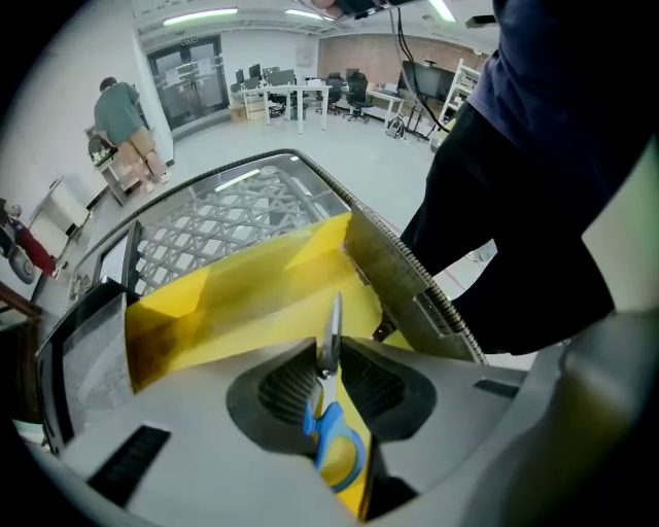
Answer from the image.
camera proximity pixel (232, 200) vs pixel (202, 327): pixel (202, 327)
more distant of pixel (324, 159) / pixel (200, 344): pixel (324, 159)
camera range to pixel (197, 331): 113 mm
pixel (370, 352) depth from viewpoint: 72 mm
